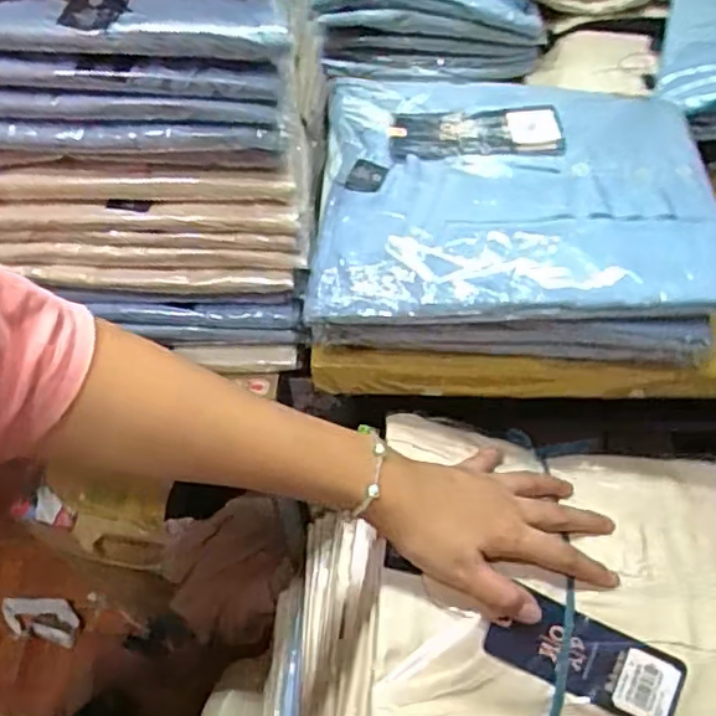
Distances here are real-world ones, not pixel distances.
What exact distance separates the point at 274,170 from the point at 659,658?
0.37 metres

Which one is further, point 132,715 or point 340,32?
point 132,715

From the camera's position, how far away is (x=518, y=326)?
0.47 metres

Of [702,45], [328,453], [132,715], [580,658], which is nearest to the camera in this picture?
[328,453]

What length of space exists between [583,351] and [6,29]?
1.249 ft

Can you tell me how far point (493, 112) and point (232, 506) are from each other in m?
0.54

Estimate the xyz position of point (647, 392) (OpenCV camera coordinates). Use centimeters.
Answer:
(20.6, 2.5, 51.5)

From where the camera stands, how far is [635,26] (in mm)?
702

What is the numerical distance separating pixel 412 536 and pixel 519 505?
0.08m

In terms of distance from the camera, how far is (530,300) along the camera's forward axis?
1.448 ft

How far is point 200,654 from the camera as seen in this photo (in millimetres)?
1230

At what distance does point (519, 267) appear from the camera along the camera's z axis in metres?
0.45

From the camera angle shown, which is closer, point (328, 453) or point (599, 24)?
point (328, 453)

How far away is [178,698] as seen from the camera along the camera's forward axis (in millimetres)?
1204

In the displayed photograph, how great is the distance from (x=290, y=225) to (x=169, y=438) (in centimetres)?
15.0

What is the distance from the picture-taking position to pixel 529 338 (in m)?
0.48

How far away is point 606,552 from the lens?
0.46m

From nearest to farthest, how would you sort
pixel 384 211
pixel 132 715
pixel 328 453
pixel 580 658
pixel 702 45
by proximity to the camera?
pixel 328 453
pixel 580 658
pixel 384 211
pixel 702 45
pixel 132 715

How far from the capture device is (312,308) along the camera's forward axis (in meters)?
0.46

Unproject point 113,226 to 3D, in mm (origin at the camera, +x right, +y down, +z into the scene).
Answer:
(-147, -79, 435)

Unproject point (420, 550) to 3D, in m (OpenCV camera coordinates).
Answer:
(0.035, 0.110, 0.410)

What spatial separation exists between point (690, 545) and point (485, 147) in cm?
30.1

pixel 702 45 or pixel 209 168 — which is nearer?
pixel 209 168
